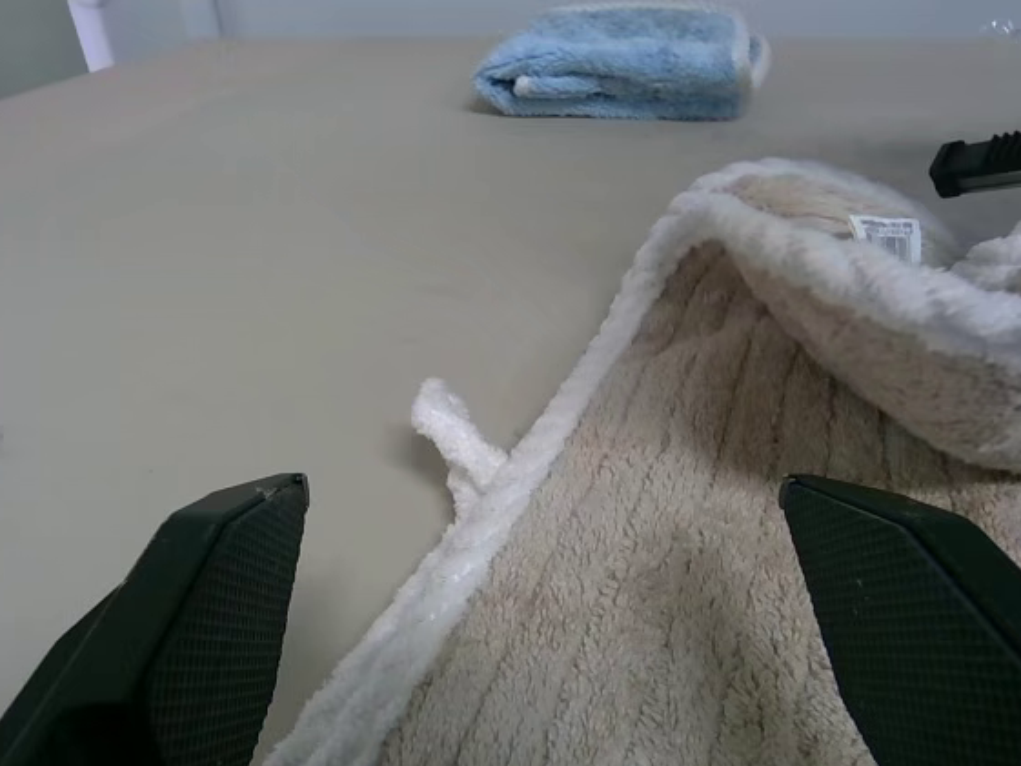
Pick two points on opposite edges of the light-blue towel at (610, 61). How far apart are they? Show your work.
Real span ≈ 17.1 cm
Edges: (483, 61), (768, 61)
Span in the image = 768 - 483 = 285 px
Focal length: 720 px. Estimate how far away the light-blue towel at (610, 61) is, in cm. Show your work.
Depth = focal length × real span / span in the image = 720 × 17.1 / 285 = 43.2 cm
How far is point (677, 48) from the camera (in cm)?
41.0
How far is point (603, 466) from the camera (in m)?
0.165
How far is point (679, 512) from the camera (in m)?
0.153
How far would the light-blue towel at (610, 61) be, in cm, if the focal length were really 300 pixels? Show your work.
Depth = focal length × real span / span in the image = 300 × 17.1 / 285 = 18.0 cm
